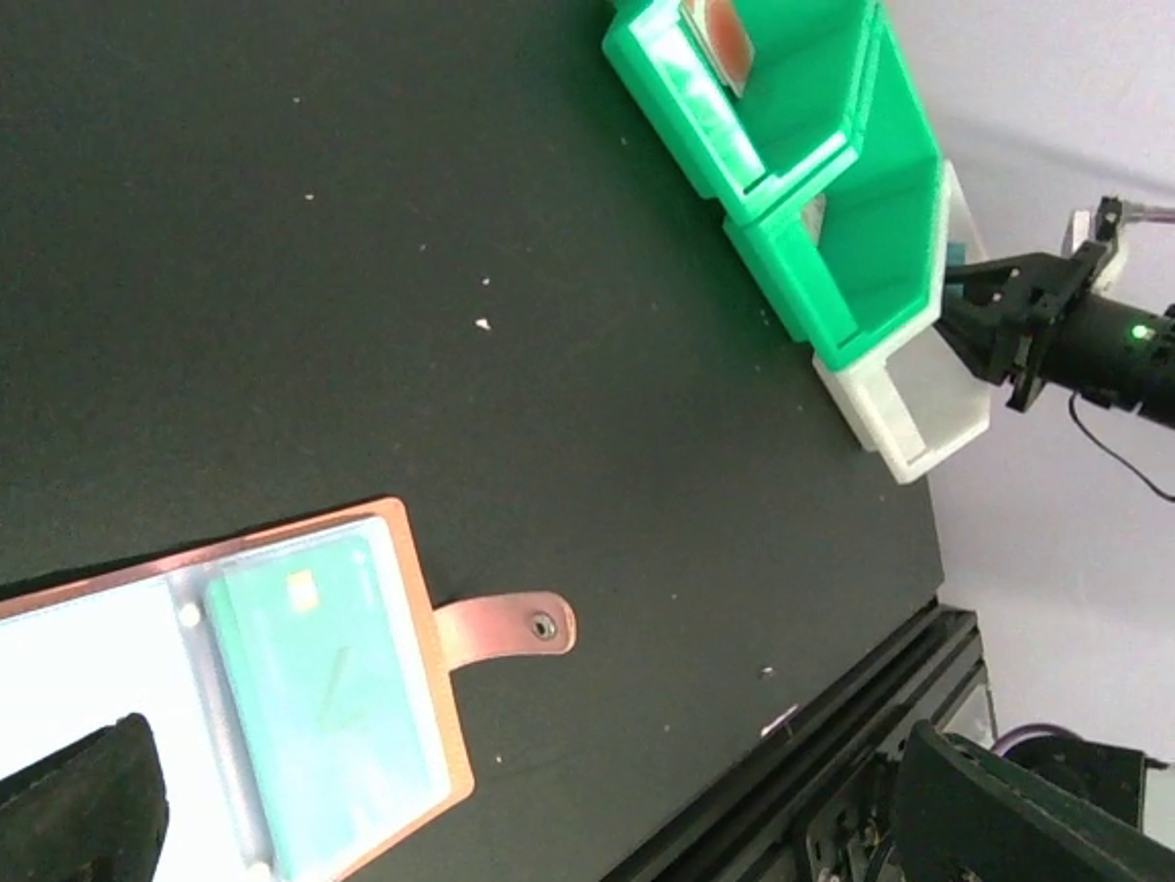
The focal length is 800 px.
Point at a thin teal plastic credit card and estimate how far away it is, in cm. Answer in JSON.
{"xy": [308, 616], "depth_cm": 22.7}
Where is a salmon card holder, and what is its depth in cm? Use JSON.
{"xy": [286, 656], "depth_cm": 22.1}
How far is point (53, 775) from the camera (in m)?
0.076
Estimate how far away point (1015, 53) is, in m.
0.640
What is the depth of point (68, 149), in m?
0.202
